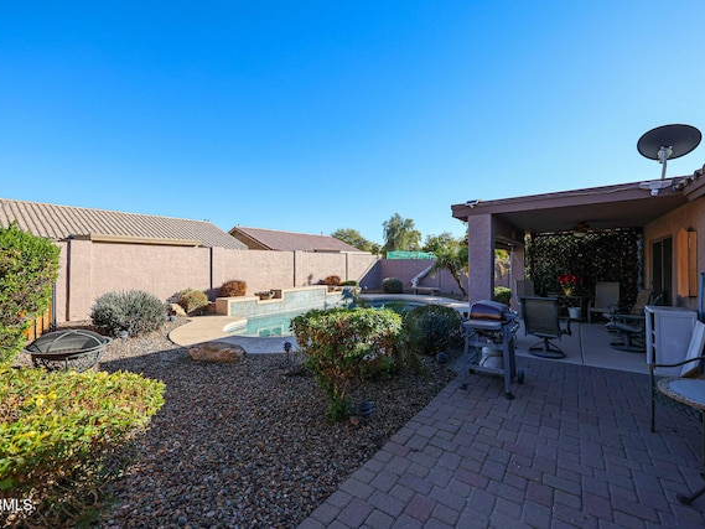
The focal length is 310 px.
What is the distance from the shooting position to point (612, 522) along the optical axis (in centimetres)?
208

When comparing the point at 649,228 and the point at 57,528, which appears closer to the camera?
the point at 57,528

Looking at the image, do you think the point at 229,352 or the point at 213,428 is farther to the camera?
the point at 229,352

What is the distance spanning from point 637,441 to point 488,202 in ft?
13.9

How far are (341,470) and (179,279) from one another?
11302 mm

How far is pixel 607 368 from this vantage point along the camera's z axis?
5.12m

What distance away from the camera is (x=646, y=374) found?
4798mm

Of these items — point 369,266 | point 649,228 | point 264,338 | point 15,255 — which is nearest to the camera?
point 15,255

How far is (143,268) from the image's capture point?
1061 centimetres

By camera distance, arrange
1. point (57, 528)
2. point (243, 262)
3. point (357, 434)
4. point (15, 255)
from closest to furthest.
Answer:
point (57, 528) → point (357, 434) → point (15, 255) → point (243, 262)

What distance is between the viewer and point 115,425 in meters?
1.57

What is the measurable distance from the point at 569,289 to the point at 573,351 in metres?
4.53

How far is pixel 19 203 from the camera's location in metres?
12.6

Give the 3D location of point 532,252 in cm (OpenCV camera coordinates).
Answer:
(590, -39, 1044)

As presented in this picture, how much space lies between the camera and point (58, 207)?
13496mm

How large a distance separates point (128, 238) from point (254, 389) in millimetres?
9882

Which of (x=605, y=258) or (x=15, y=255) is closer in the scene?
(x=15, y=255)

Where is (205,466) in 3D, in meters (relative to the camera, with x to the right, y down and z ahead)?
(-1.23, 1.68, 2.49)

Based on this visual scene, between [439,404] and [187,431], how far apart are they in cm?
282

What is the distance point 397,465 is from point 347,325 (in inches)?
49.8

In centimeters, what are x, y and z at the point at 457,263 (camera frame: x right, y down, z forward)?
(516, -3, 1547)

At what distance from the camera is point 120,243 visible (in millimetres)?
10907

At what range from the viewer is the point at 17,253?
13.1 ft
